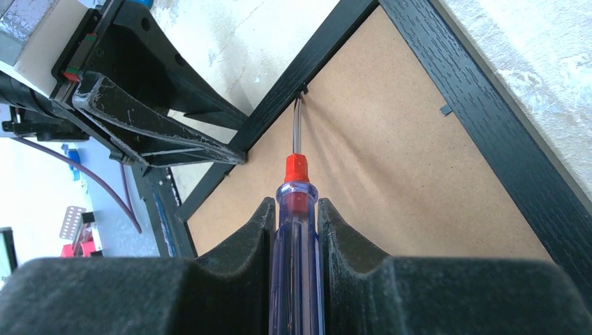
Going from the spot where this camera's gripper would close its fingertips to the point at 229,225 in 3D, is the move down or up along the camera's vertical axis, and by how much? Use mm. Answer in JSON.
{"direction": "down", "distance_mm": 35}

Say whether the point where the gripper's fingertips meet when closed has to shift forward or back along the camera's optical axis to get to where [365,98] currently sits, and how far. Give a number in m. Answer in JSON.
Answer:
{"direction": "forward", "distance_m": 0.023}

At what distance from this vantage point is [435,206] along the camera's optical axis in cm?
15.0

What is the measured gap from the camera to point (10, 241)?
2147 mm

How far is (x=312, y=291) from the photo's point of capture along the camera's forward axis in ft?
0.35

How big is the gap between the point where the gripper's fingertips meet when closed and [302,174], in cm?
1.5

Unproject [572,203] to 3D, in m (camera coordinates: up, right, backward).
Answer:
(-0.011, 0.100, -0.110)

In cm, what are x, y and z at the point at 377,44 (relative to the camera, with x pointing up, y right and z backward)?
(7.0, 4.1, -16.4)

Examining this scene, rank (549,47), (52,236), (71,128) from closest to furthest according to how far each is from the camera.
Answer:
(549,47), (71,128), (52,236)

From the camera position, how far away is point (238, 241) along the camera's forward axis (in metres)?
0.09

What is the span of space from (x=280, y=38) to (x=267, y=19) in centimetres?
2.4

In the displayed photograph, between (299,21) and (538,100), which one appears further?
(299,21)

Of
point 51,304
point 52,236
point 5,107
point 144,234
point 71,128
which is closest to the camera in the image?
point 51,304

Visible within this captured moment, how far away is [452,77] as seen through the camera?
0.13 m

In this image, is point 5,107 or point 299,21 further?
point 5,107

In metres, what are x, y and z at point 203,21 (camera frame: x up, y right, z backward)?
(0.162, -0.106, -0.324)

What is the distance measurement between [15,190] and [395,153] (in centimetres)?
315.4

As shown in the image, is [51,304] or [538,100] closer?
[51,304]

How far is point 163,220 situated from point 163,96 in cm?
26.8

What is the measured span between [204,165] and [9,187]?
2.94 metres

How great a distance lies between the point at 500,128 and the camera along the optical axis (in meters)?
0.12

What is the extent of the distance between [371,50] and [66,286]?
0.17 m

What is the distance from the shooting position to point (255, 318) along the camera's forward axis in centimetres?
6.5

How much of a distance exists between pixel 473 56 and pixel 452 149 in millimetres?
41

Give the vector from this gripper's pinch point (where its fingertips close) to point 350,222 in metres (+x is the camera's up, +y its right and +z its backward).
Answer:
(-0.016, 0.032, -0.040)

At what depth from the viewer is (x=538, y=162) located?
0.12 meters

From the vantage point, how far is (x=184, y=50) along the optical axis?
36.2cm
